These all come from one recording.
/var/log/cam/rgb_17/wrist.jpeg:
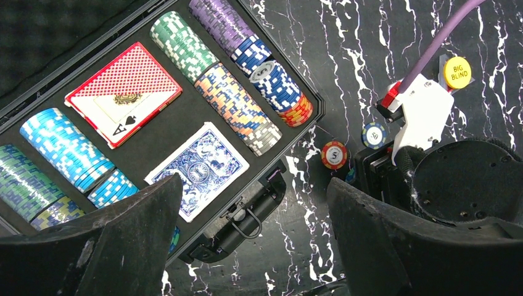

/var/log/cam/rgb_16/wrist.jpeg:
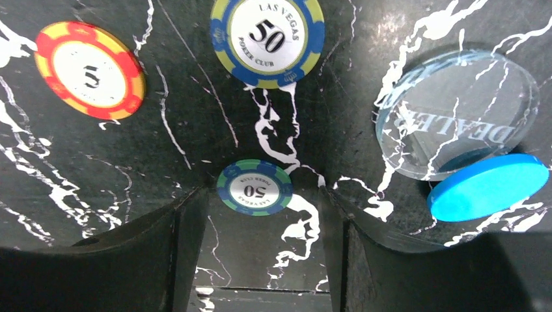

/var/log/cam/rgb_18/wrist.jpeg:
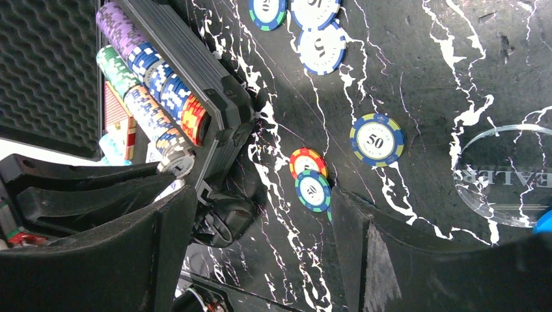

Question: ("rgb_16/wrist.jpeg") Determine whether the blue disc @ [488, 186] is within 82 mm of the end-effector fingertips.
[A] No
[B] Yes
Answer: [A] No

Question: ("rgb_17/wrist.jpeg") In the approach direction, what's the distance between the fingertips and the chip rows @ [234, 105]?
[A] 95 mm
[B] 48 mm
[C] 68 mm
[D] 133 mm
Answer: [D] 133 mm

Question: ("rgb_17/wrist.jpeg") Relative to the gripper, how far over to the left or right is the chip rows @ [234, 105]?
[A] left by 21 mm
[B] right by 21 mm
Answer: [A] left by 21 mm

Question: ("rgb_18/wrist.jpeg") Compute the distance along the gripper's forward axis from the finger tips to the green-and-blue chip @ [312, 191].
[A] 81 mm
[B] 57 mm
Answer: [B] 57 mm

